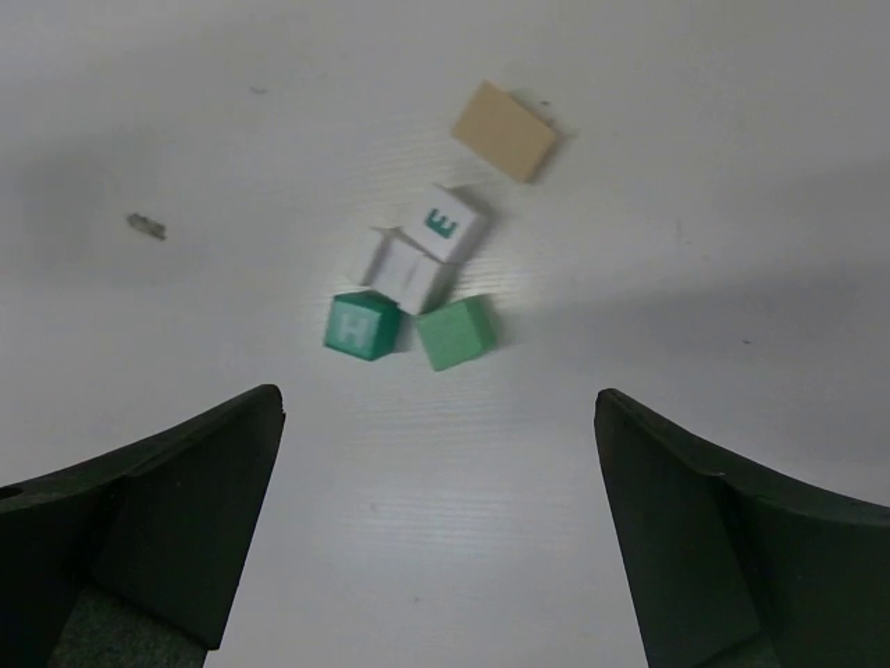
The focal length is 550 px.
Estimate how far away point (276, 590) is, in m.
0.355
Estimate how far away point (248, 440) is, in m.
0.126
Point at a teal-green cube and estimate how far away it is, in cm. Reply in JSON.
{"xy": [363, 319], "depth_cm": 28.5}
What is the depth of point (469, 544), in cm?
31.7
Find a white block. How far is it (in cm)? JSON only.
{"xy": [447, 226], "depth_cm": 26.9}
